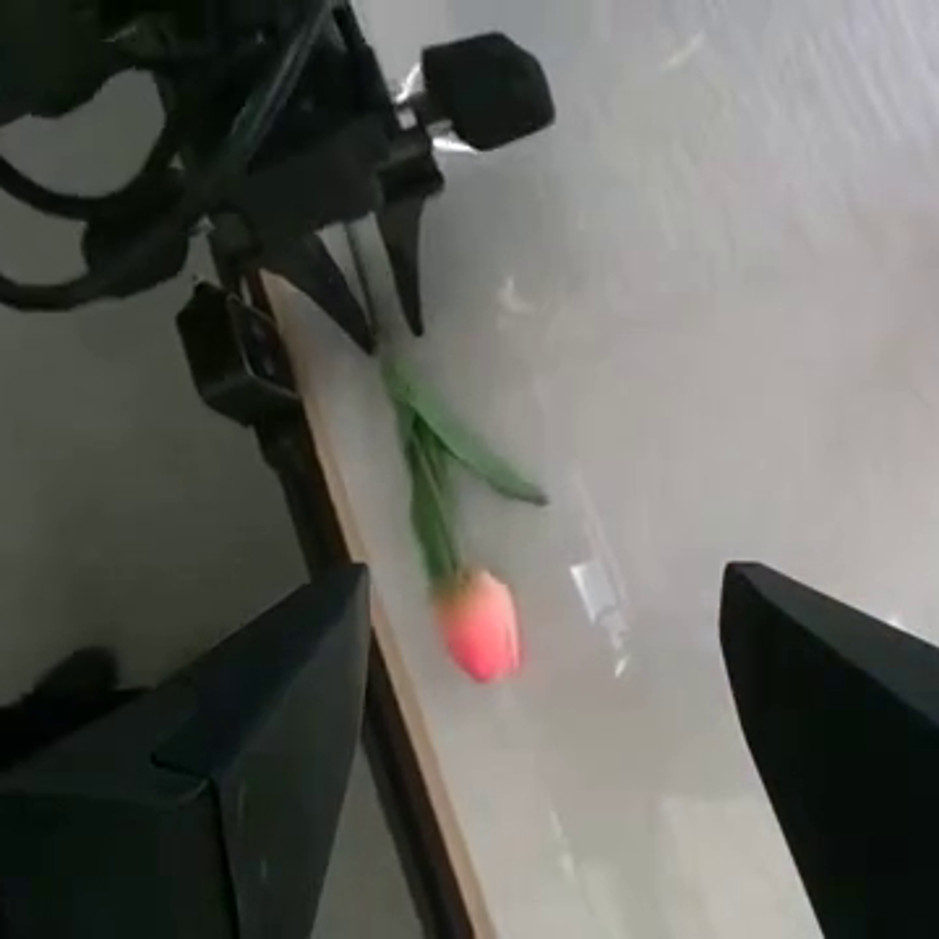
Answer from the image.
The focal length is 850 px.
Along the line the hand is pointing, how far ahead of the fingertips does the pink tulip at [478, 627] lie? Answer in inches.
8.1 in.
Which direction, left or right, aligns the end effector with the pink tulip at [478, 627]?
Left.
